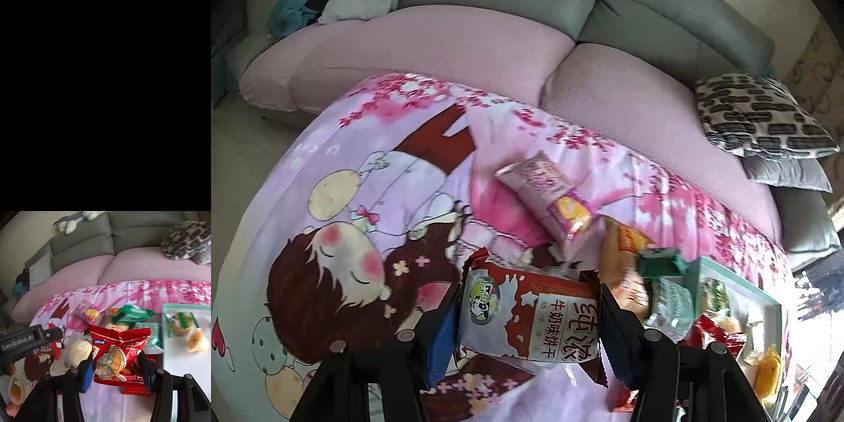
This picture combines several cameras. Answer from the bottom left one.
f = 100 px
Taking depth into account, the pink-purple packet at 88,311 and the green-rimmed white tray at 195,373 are 280 mm apart.
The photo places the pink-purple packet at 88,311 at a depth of 255 mm.
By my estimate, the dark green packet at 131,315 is 167 mm from the camera.
